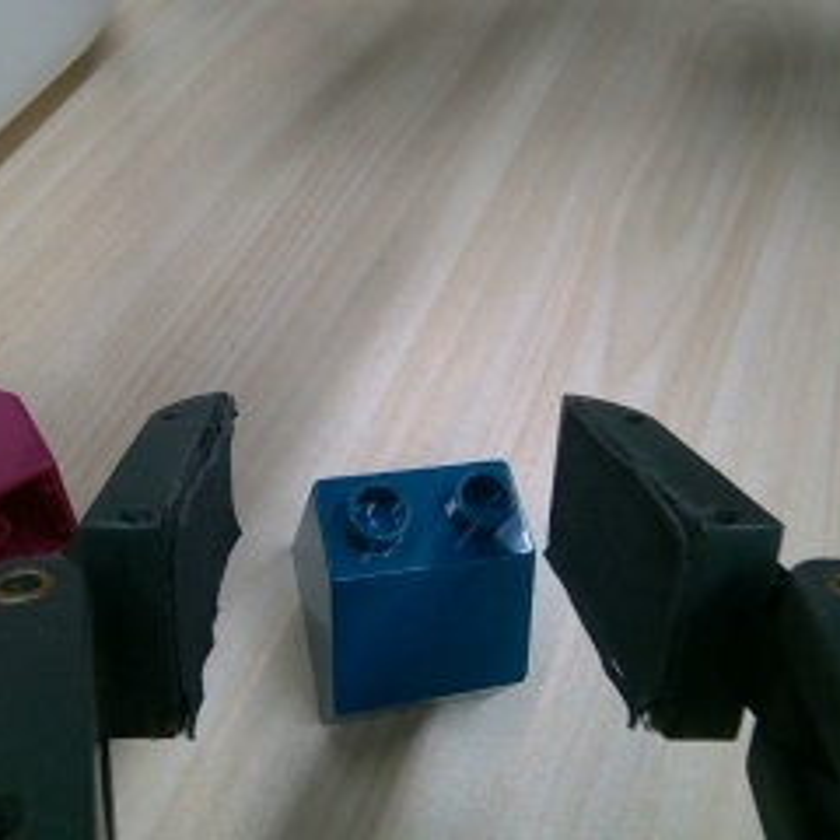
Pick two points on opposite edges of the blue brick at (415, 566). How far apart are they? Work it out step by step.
Actual span ~ 3.6 cm
Opposite edges: (399, 470), (438, 697)
Span in the image = sqrt((438 - 399)**2 + (697 - 470)**2) = 230 px
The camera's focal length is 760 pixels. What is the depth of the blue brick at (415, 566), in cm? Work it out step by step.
Depth = focal length * actual span / span in the image = 760 * 3.6 / 230 = 11.9 cm
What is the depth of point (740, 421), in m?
0.167
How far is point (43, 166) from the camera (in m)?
0.172
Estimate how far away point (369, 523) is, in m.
0.111
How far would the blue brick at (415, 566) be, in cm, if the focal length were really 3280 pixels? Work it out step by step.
Depth = focal length * actual span / span in the image = 3280 * 3.6 / 230 = 51.3 cm
